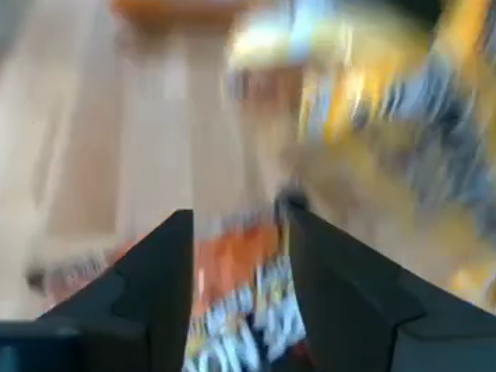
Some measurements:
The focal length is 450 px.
### Relative to my fingertips, how far to the side is the dark Maruchan noodle packet seen at <249, 364>?
0.7 centimetres to the right

### How far does the TCP still need to travel forward to reach the level of the dark Maruchan noodle packet seen at <249, 364>?
about 4.3 centimetres

### Work out whether, in its camera frame, the gripper shifts up or down to point straight at the dark Maruchan noodle packet seen at <249, 364>.
down

